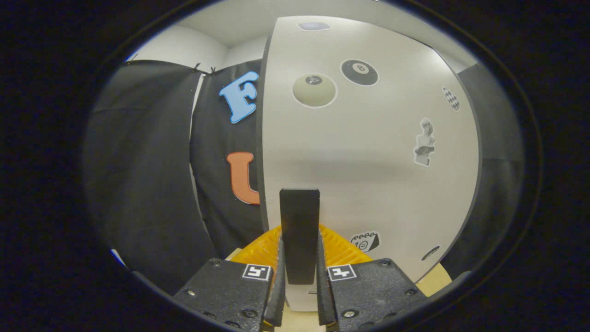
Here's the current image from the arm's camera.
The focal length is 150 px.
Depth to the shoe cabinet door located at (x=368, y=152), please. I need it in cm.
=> approximately 13 cm
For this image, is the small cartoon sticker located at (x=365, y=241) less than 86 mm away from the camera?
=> no
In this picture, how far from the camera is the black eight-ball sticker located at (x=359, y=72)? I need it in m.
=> approximately 0.12 m
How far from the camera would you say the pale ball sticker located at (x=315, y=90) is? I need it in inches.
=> approximately 5 in
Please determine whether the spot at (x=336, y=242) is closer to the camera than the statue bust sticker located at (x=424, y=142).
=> yes
